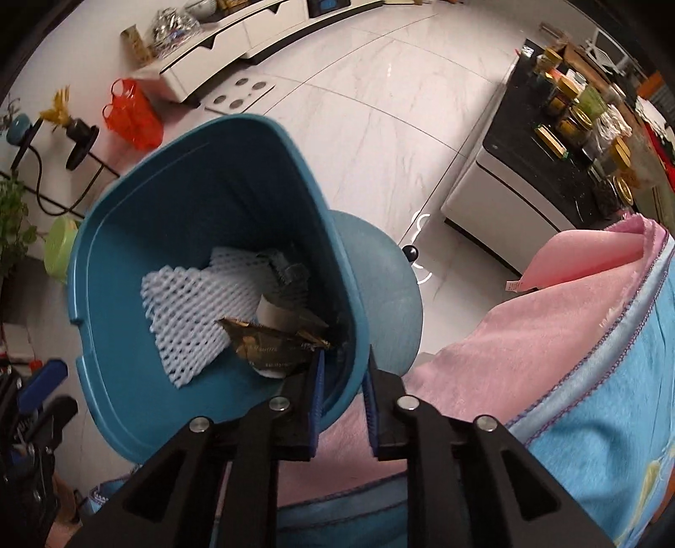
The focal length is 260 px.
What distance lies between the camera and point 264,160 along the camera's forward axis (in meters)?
0.150

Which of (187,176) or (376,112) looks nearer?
(187,176)

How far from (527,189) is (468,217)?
0.246 m

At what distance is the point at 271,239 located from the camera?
232 millimetres

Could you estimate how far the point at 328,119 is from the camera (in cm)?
90.7

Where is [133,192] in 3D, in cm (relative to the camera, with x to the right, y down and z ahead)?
(-16.0, -7.7, 14.2)

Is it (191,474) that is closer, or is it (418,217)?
(191,474)

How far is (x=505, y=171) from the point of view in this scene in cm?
42.4

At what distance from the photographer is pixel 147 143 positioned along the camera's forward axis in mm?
868

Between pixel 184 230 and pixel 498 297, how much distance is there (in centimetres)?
88.2

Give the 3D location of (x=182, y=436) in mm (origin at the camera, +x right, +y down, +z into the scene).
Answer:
(-45, 42, 56)

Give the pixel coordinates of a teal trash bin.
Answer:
[139,380]

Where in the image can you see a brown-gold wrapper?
(270, 344)

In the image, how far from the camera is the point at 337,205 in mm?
839

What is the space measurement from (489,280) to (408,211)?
36.4 centimetres

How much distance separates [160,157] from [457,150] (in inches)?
42.18

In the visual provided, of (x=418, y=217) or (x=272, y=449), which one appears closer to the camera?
(x=272, y=449)

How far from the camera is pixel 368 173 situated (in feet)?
2.812

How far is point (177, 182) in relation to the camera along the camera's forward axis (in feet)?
0.522
